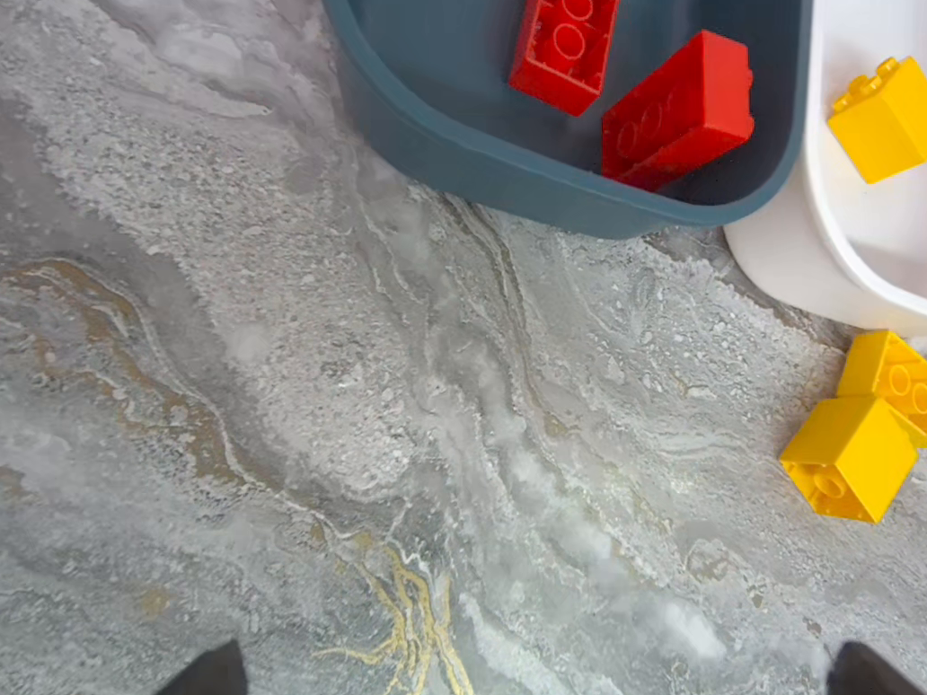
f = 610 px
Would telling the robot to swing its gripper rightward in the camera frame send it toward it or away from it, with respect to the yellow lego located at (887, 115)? toward it
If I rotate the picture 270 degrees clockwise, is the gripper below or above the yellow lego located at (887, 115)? below
